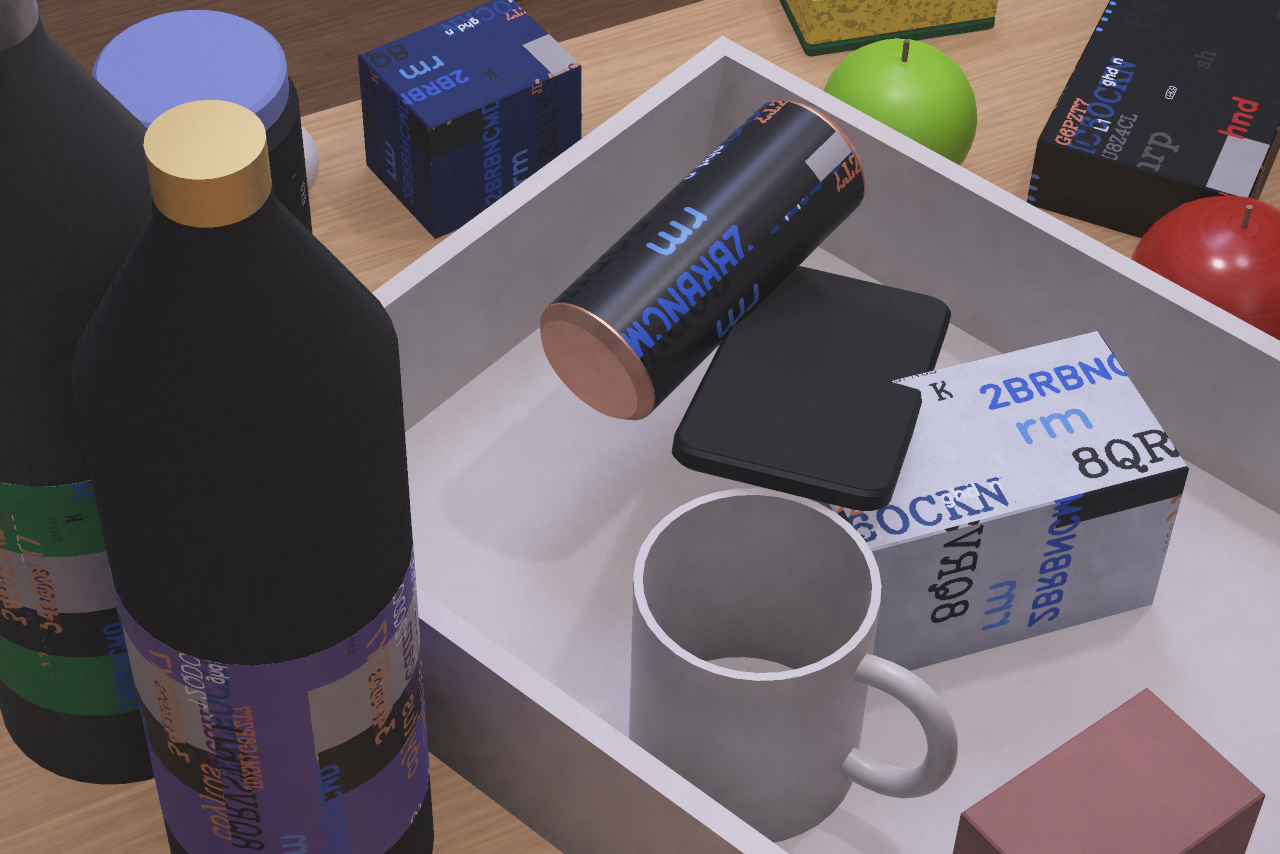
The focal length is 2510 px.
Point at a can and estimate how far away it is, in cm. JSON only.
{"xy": [702, 259], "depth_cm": 89.5}
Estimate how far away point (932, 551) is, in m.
0.849
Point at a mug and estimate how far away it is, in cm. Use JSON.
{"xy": [769, 616], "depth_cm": 87.7}
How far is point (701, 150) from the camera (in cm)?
104.4
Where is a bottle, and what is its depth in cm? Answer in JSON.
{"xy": [257, 513], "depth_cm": 65.8}
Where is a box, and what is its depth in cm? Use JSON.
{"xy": [1021, 503], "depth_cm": 85.2}
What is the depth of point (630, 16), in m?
2.633
